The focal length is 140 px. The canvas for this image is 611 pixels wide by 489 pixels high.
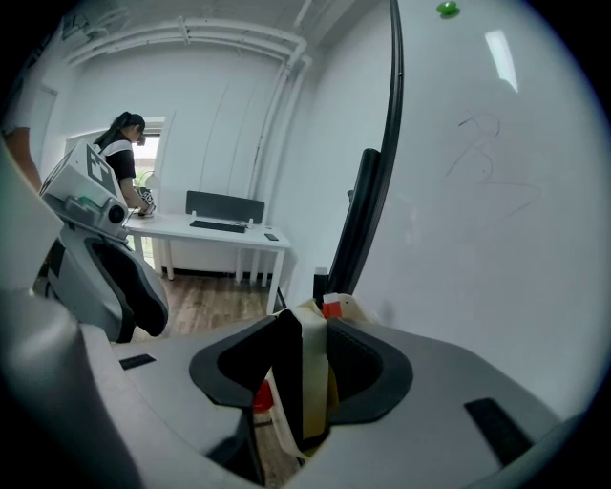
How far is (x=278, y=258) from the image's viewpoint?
1114 millimetres

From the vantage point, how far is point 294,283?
122.4cm

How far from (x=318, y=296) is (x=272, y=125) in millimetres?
1792

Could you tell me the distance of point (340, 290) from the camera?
168 mm

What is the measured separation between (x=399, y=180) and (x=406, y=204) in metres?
0.03

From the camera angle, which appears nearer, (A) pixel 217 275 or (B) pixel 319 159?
(B) pixel 319 159

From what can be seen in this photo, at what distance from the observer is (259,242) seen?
101.2 cm

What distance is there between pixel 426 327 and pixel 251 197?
161.0 cm

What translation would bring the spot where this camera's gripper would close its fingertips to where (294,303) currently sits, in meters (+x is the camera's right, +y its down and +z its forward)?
(-0.078, 0.434, 1.084)

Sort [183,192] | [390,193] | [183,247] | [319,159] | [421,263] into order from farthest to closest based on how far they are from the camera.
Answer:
[183,247] → [183,192] → [319,159] → [390,193] → [421,263]

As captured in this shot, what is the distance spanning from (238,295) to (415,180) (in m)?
1.69

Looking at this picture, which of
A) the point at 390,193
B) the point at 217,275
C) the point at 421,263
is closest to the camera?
the point at 421,263

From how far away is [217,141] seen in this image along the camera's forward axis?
1.15 metres

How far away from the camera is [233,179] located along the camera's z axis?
1332 mm

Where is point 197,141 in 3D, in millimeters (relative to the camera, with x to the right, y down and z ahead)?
(-1087, -1064, 1068)

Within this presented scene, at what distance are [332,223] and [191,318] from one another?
140.8 centimetres

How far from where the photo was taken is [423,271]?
9.0 centimetres

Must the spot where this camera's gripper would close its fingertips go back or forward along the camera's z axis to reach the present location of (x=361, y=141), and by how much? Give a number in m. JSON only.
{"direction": "forward", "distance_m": 0.509}

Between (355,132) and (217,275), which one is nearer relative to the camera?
(355,132)

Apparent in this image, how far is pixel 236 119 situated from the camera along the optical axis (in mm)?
1120

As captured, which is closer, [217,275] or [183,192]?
[183,192]

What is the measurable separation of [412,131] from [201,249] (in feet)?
6.17

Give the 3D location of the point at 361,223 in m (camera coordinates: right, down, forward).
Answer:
(0.061, -0.025, 0.147)

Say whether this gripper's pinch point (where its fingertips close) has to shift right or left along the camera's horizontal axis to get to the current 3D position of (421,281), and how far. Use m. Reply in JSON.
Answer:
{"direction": "right", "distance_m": 0.096}

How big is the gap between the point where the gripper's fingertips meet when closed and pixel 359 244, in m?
0.10

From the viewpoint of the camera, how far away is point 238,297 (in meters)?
1.42

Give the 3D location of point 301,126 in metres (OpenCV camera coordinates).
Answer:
(-0.035, -1.346, 1.343)
